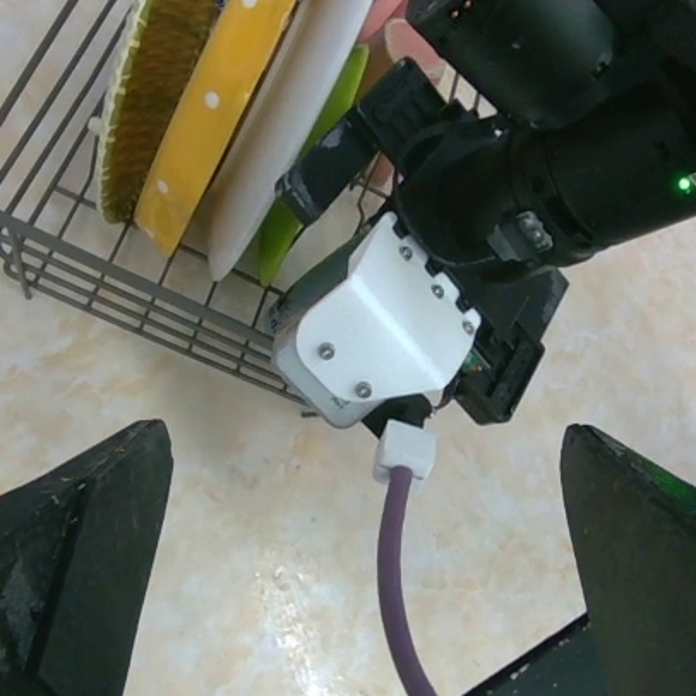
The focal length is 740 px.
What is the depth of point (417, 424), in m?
0.27
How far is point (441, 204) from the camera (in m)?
0.29
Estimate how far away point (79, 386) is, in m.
0.41
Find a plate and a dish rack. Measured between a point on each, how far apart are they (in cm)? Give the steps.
Plate: pixel (244, 38), depth ≈ 30.5 cm
Dish rack: pixel (47, 192), depth ≈ 43.4 cm
Difference across the image ≈ 14.1 cm
Depth difference = 43.4 - 30.5 = 12.9 cm
Straight-line distance = √(difference across the image² + depth difference²) = √(14.1² + 12.9²) = 19.1 cm
